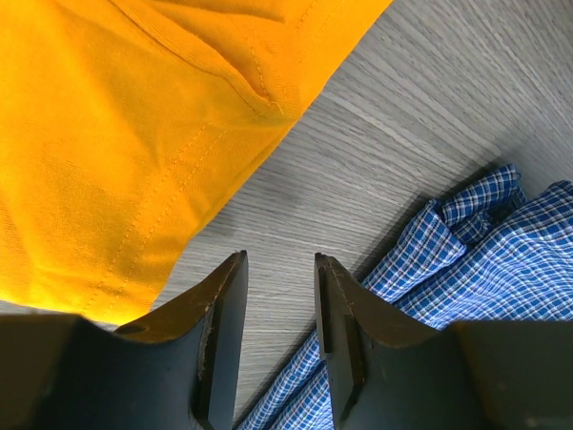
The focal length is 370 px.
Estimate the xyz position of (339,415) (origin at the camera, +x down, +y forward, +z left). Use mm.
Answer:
(48, 88, -13)

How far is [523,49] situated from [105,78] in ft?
0.543

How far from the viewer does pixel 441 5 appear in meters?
0.129

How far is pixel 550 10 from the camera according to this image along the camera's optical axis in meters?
0.150

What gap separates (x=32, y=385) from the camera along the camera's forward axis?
0.031 m

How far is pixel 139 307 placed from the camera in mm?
143

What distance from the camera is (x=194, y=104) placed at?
0.119 m

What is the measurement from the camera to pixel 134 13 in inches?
3.90

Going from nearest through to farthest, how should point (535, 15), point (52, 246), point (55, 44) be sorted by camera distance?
point (55, 44), point (52, 246), point (535, 15)

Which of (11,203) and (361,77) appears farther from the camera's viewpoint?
(361,77)

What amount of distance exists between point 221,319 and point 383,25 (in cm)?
10.8

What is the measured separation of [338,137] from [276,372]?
185 millimetres

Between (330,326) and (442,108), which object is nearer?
(330,326)

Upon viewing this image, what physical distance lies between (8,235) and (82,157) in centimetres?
3.5

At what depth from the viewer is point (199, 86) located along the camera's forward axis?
11.6 centimetres

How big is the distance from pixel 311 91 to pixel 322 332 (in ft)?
0.273

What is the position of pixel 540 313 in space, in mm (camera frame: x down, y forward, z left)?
(58, 215, -149)

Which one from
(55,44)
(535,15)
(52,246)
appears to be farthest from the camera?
(535,15)

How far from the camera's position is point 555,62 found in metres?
0.172

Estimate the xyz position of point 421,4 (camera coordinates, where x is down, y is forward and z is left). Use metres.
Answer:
(-0.072, 0.126, -0.046)

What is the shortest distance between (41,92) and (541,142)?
0.239 m

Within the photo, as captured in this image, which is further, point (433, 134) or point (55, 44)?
point (433, 134)

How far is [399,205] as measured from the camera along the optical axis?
0.639 feet
